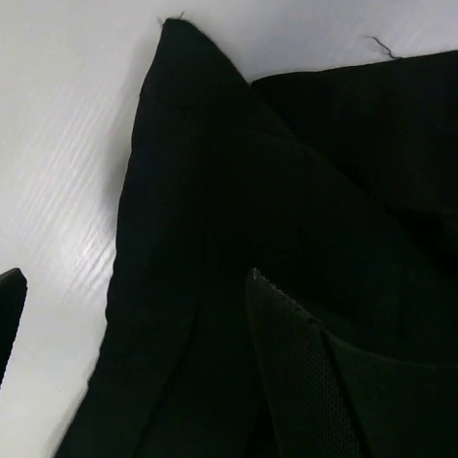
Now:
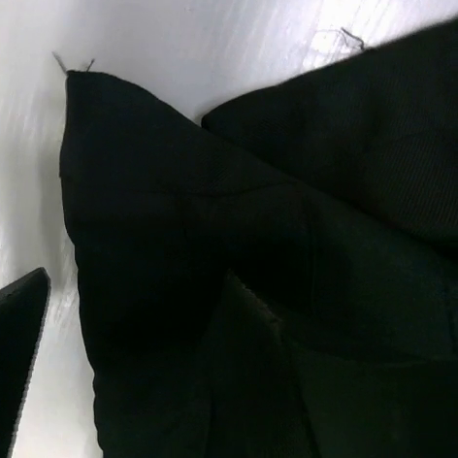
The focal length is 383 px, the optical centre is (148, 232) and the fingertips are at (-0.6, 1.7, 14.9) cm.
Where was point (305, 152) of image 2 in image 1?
[323, 125]
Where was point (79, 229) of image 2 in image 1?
[142, 136]
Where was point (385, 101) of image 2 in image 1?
[398, 100]
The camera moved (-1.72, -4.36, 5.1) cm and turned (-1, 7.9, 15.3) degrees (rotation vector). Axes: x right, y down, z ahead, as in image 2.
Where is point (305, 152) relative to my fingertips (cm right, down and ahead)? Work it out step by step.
Match in image 1: (323, 125)
Lens distortion: small
Corrected for the turn = (323, 125) rotated by (1, -7.9, -15.3) degrees = (231, 89)
Parallax in x = 231 - 305 = -74 px
Pixels from centre = 231 - 148 = 83 px
Depth = (focal length * move right - pixels from centre * move ahead) / parallax = (383 * (-1.72) - 83 * 5.1) / (-74) = (-658.76 - 423.3) / (-74) = -1082.06 / (-74) = 14.6 cm
Right of the camera = (x - centre x) * depth / focal length = (305 - 148) * 14.6 / 383 = 6.0 cm
Down from the camera = (y - centre y) * depth / focal length = (152 - 232) * 14.6 / 383 = -3.0 cm
From the fingertips = (right, down, depth) - fingertips = (6.0, -3.0, 14.6) - (-0.6, 1.7, 14.9) = (6.6, -4.7, -0.3) cm
Between the fingers? no
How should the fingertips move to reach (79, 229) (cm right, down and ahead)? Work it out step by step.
Match in image 1: (142, 136)
Lens distortion: small
Corrected for the turn = (142, 136) rotated by (1, -7.9, -15.3) degrees = (62, 140)
Parallax in y = 140 - 229 = -89 px
Pixels from centre = 140 - 232 = -92 px
Depth = (focal length * move down - pixels from centre * move ahead) / parallax = (383 * (-4.36) - (-92) * 5.1) / (-89) = (-1669.88 - (-469.2)) / (-89) = -1200.68 / (-89) = 13.5 cm
Right of the camera = (x - centre x) * depth / focal length = (79 - 148) * 13.5 / 383 = -2.4 cm
Down from the camera = (y - centre y) * depth / focal length = (229 - 232) * 13.5 / 383 = -0.1 cm
From the fingertips = (right, down, depth) - fingertips = (-2.4, -0.1, 13.5) - (-0.6, 1.7, 14.9) = (-1.8, -1.8, -1.4) cm
Between the fingers? no
